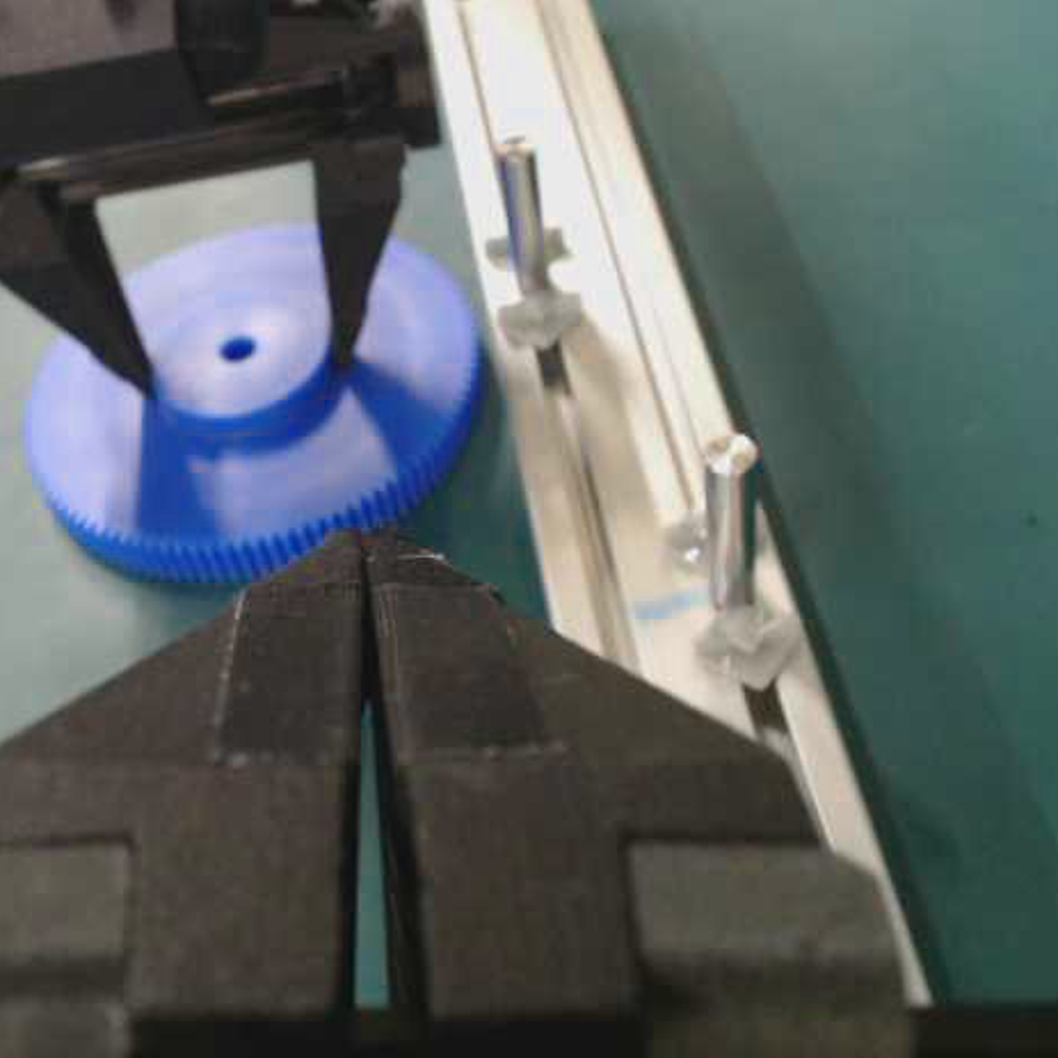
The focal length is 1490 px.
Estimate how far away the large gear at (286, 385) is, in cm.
45.6
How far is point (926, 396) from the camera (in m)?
0.42
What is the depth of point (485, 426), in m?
0.45
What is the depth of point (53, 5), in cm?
31.5
